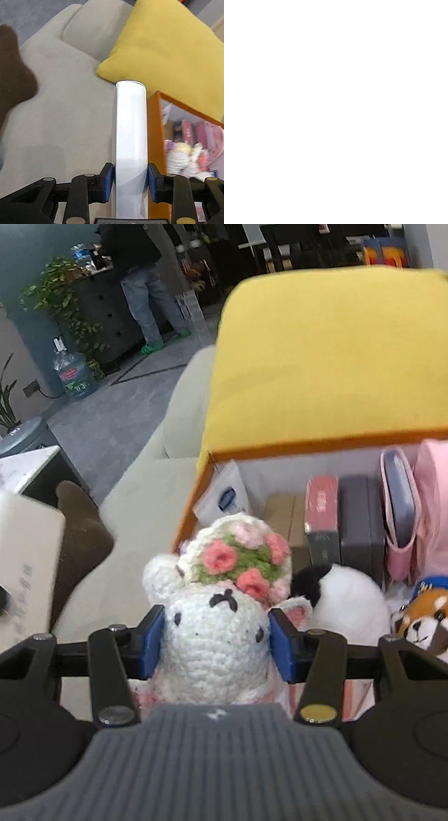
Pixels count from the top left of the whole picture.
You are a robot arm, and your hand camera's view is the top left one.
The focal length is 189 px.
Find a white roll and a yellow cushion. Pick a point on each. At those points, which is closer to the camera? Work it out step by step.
White roll: pixel (131, 128), depth: about 14.0 cm
Yellow cushion: pixel (171, 50), depth: about 49.7 cm
Compare the depths: 14.0 < 49.7
Closer: white roll
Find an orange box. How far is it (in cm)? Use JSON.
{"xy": [155, 136], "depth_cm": 30.5}
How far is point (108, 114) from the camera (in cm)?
42.9
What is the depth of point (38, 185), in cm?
8.5
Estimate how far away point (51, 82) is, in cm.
39.9
